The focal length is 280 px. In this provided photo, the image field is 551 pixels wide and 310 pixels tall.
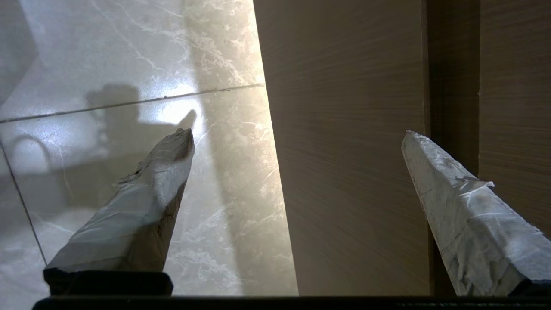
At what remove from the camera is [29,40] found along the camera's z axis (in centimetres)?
45.8

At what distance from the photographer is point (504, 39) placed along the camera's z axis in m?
0.137

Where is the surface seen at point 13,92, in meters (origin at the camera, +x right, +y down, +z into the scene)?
(-0.444, -0.107, 0.458)

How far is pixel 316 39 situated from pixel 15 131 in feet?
1.743

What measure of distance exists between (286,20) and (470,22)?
0.744 feet

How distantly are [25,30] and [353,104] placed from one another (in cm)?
55.3

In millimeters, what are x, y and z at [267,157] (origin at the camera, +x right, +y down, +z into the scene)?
(-24, 3, 686)

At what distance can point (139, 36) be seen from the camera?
1.724 feet

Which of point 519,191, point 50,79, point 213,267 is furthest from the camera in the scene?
point 213,267

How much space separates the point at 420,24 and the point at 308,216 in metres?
0.285

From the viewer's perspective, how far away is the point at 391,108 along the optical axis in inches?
8.49

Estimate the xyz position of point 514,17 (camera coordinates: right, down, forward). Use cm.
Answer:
(11.3, -6.6, 13.1)

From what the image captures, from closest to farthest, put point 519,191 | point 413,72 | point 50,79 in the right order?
point 519,191 → point 413,72 → point 50,79

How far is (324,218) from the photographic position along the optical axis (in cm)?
35.3

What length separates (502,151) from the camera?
14.8 cm

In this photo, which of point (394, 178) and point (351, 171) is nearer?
point (394, 178)

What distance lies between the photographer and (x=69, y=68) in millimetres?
485

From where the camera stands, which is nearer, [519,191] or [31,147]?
[519,191]

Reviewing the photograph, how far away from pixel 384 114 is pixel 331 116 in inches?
2.99

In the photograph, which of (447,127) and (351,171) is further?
(351,171)

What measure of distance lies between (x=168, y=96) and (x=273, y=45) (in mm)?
290

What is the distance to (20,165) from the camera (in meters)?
0.479

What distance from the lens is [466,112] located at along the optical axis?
0.163 meters
